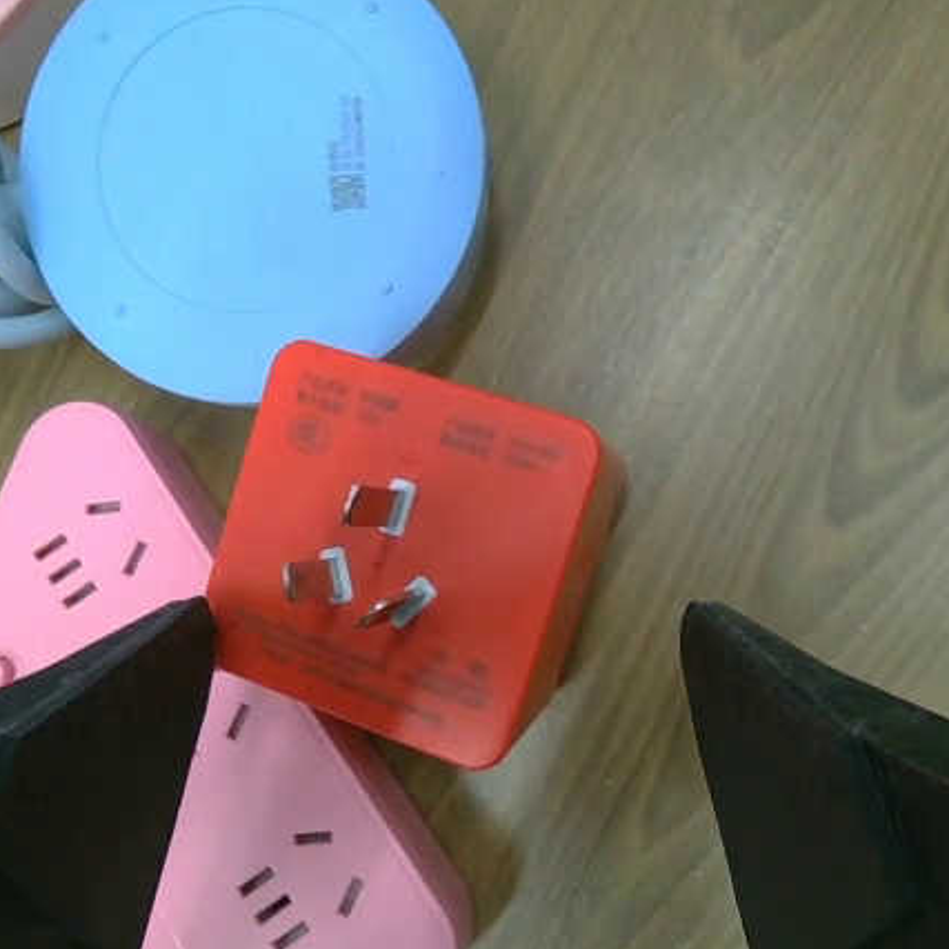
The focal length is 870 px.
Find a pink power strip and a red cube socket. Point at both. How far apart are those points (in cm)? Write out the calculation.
Pink power strip: pixel (310, 907), depth: about 17.1 cm
Red cube socket: pixel (418, 525), depth: about 14.3 cm
Difference across the image: about 8.0 cm
Depth difference = 17.1 - 14.3 = 2.8 cm
Total distance = sqrt(difference across the image^2 + depth difference^2) = sqrt(8.0^2 + 2.8^2) = 8.5 cm
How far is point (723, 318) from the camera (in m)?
0.194
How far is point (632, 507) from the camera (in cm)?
19.6
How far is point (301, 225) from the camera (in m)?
0.180
